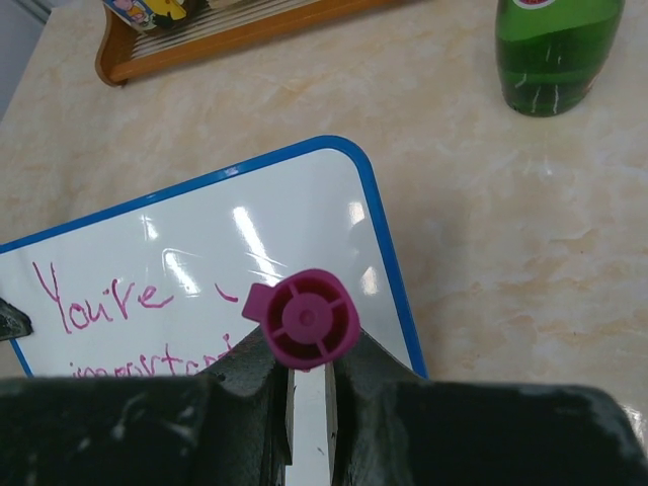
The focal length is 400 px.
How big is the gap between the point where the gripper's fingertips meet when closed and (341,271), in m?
0.047

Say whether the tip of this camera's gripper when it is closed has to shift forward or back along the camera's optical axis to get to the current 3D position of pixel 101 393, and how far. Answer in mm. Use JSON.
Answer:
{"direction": "back", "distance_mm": 116}

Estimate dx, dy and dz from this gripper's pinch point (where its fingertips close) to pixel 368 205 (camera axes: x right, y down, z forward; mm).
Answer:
(24, -39, 31)

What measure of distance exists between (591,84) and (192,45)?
0.408 metres

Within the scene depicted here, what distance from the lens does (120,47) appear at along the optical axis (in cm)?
52.6

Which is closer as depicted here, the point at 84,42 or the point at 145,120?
the point at 145,120

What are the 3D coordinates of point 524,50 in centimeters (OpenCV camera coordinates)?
(12.5, -12.2, 24.4)

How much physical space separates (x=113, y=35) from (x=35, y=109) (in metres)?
0.210

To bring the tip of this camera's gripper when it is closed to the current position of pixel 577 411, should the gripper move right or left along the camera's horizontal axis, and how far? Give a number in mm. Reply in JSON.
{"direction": "right", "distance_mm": 25}

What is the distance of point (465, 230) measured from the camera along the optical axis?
0.955 feet

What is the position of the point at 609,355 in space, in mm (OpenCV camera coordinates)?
(169, 65, 233)

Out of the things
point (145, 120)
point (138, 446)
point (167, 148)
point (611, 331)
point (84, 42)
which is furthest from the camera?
point (84, 42)

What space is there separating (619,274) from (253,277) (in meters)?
0.224

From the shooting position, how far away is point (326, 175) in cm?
18.3

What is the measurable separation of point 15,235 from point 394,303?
1.832 feet

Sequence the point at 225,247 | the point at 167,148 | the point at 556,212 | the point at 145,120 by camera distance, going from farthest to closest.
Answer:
the point at 145,120
the point at 167,148
the point at 556,212
the point at 225,247

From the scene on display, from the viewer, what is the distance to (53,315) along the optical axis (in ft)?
0.899

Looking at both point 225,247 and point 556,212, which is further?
point 556,212

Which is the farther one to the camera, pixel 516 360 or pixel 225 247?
pixel 516 360

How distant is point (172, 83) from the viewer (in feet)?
1.615

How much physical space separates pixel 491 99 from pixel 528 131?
4.1 cm

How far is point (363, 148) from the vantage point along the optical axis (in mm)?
349

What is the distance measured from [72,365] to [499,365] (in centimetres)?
29.6

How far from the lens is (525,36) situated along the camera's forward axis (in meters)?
0.234

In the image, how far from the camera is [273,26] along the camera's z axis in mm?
413

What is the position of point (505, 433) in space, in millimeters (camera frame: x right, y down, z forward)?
(15, 15, 32)

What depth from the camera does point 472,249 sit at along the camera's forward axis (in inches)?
11.21
